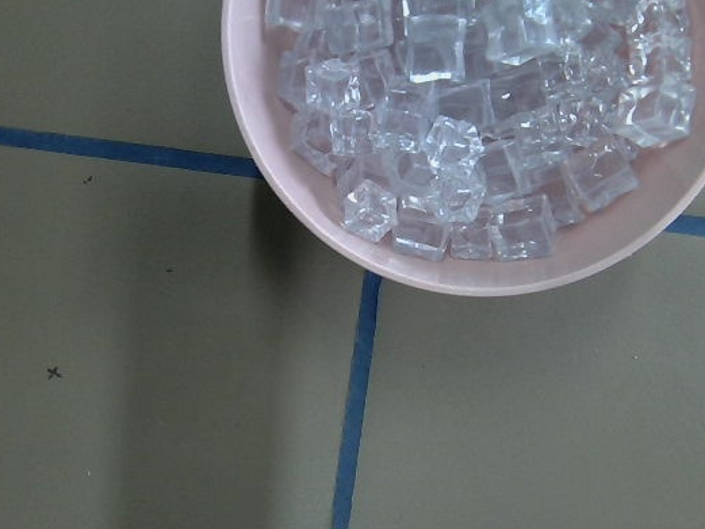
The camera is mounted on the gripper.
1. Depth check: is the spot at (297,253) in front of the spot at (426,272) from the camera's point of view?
Nope
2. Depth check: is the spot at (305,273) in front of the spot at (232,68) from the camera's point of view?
Nope
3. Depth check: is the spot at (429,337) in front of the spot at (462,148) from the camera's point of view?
Nope
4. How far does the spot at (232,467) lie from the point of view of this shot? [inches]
13.7
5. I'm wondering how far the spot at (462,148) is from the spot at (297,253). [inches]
4.5
